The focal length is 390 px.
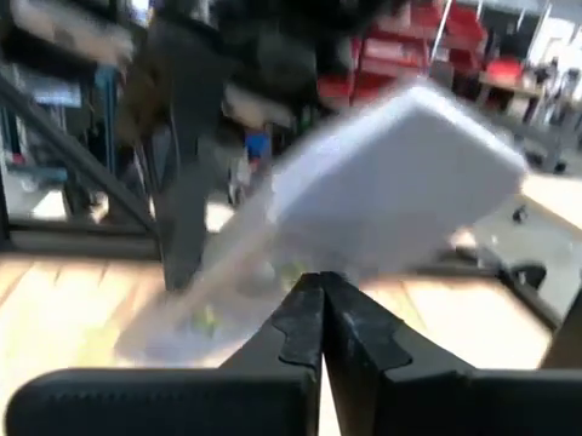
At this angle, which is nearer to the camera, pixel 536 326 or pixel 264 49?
pixel 264 49

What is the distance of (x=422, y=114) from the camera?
0.090 m

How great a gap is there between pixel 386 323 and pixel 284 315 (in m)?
0.019

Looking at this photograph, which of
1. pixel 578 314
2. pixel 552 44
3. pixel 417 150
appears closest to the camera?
pixel 417 150

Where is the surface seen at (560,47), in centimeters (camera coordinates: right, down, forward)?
(202.0, -127.6, 295.3)

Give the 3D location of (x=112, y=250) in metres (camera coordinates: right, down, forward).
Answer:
(-0.234, 0.042, 0.505)

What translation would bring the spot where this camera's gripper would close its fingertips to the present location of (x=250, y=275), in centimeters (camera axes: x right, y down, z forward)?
(-2.0, -0.2, 0.5)

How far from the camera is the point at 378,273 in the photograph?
0.114 m

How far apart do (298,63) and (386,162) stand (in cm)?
8.1

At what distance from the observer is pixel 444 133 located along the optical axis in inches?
3.63

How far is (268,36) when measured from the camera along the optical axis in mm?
153

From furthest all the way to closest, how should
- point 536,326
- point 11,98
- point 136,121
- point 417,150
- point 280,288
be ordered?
1. point 536,326
2. point 11,98
3. point 136,121
4. point 280,288
5. point 417,150

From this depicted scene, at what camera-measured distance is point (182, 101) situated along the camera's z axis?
132mm

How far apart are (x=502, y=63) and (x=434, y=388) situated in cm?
359.6

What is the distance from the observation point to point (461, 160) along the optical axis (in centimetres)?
9.6

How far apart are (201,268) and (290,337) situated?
64mm

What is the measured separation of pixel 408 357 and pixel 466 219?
0.056 m

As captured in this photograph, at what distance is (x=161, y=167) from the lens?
0.134 meters

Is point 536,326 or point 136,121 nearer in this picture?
point 136,121

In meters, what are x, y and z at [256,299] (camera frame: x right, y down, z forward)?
(-0.011, 0.025, 0.121)

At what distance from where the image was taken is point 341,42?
16.7 centimetres

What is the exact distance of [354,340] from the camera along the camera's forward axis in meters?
0.070

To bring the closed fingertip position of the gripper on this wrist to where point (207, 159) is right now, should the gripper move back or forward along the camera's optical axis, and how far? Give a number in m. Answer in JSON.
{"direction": "forward", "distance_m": 0.028}

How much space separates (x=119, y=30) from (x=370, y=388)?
138mm

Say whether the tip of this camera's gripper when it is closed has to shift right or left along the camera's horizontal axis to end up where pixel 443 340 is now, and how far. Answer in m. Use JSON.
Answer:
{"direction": "right", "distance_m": 0.178}

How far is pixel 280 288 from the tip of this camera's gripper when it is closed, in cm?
1.4

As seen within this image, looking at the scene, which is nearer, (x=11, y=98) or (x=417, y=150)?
(x=417, y=150)
